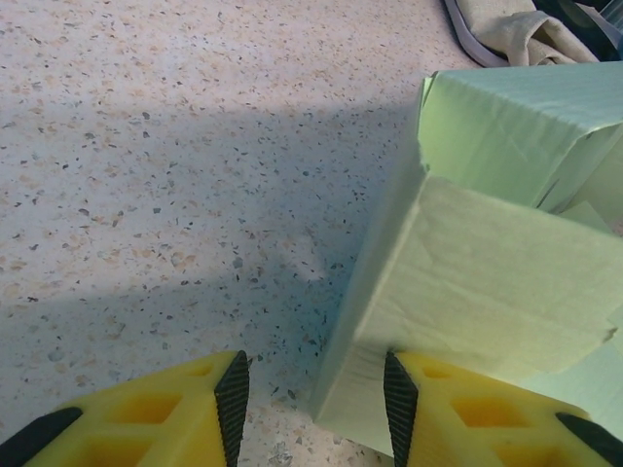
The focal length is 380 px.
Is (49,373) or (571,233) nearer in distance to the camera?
(571,233)

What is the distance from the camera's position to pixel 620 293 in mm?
66

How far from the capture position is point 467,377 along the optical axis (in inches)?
2.93

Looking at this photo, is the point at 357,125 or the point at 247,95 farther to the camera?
the point at 357,125

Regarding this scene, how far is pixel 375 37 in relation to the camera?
28.9 centimetres

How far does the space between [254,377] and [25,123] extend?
13.6cm

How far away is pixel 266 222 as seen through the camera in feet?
0.552

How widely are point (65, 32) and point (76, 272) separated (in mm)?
129

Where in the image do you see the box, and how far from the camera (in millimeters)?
[487,264], 69 millimeters

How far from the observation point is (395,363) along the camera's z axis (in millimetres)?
83

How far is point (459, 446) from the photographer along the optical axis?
54 millimetres

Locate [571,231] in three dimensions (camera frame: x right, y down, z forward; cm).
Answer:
(4.2, 0.0, 6.1)

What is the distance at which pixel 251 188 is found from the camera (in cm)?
17.5

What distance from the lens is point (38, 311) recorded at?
0.120m

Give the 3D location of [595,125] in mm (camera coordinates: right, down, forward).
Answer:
(55, -21, 72)

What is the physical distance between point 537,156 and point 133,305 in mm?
128

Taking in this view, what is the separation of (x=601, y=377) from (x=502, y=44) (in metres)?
0.249

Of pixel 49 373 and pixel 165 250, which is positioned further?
pixel 165 250
